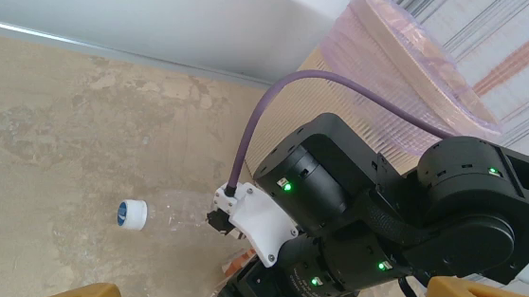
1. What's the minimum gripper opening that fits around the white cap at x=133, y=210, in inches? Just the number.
1.2
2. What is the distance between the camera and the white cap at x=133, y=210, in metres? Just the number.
0.373
